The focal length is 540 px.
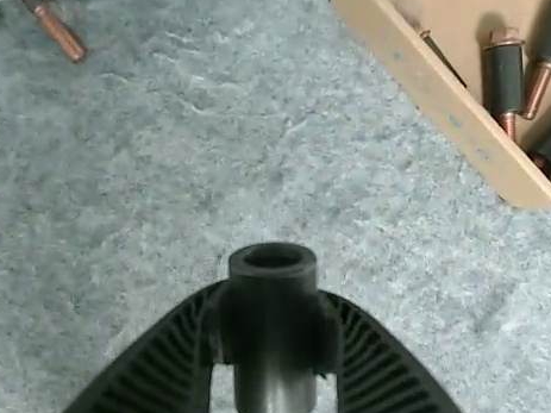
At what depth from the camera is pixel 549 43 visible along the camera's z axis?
280 mm

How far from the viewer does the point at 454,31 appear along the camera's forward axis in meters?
0.291

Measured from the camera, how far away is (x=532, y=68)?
0.954 ft

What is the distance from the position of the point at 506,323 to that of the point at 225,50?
21.5 cm

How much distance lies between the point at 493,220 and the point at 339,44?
0.129m

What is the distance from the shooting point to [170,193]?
284mm

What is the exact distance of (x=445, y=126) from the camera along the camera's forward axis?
0.925 feet

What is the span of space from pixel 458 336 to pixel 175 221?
0.167m

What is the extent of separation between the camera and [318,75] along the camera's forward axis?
288mm

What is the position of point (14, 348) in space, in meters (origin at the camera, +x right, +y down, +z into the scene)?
(-0.132, 0.072, 0.282)

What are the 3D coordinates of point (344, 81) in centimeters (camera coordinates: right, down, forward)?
(3.8, -6.8, 28.9)

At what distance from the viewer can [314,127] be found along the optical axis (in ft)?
0.946

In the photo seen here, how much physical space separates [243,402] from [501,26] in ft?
0.857

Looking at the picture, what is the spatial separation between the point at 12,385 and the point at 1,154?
0.385 feet

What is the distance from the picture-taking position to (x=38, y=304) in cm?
28.3

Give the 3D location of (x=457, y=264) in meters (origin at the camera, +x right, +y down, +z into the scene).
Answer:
(0.101, 0.032, 0.293)

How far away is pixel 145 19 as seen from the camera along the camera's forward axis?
284 millimetres

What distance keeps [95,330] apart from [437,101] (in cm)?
21.0
